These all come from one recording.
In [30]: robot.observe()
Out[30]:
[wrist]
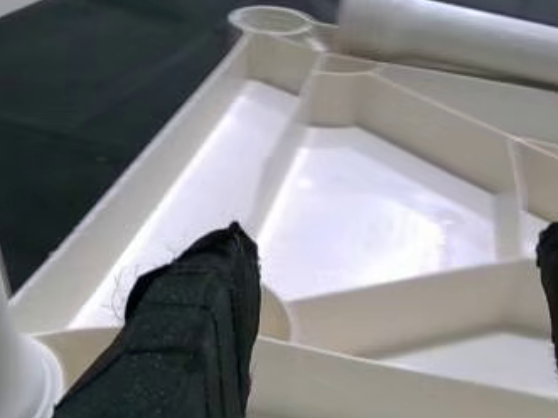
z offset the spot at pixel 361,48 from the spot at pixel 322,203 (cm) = 6.4
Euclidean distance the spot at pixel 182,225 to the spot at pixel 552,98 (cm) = 18.5
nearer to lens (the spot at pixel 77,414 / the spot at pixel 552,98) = spot at pixel 77,414
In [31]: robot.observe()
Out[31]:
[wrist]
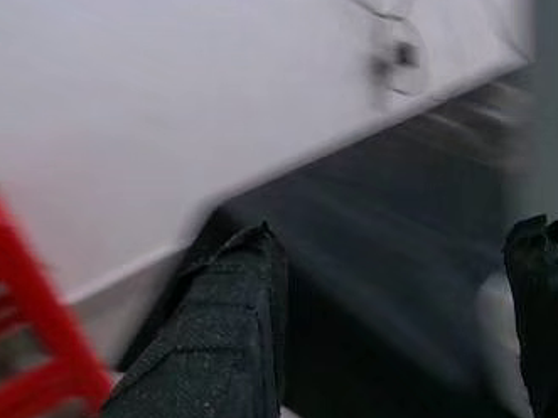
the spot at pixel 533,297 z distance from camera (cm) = 8.7
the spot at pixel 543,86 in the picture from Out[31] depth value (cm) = 22.4
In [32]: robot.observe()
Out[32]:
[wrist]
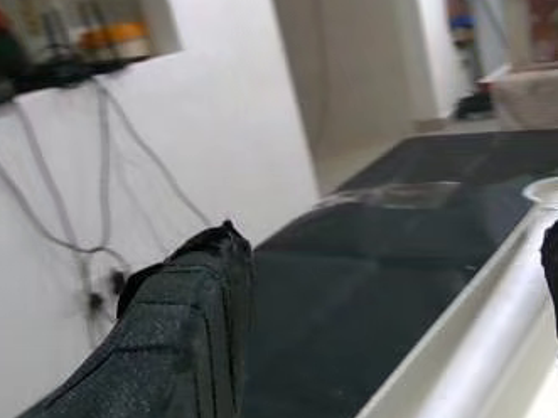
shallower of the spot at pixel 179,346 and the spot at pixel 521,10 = spot at pixel 179,346
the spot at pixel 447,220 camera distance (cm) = 60.2
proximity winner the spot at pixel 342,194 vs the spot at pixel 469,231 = spot at pixel 469,231
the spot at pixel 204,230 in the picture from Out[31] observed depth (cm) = 43.9
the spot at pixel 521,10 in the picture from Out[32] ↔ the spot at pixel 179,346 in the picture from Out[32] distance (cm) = 114.5
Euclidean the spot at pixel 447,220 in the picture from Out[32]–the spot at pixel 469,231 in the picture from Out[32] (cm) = 4.1
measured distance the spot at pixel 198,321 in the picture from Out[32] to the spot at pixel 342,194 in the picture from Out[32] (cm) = 69.6
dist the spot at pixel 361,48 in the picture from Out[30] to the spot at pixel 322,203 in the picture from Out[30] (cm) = 10.7
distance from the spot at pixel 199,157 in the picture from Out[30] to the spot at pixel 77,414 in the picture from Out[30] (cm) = 25.3
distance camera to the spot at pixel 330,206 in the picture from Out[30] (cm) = 29.4
